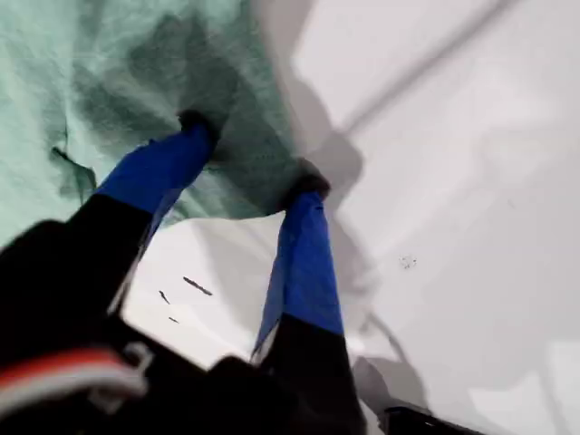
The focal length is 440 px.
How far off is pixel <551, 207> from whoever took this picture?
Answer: It's roughly 16.2 centimetres from the lens.
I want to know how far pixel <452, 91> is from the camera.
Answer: 14.5 centimetres.
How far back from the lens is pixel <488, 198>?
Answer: 16.6 centimetres or so.
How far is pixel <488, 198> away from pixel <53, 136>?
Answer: Best guess: 18.4 centimetres.
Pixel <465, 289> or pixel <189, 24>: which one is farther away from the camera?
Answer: Pixel <465, 289>, I'd say.
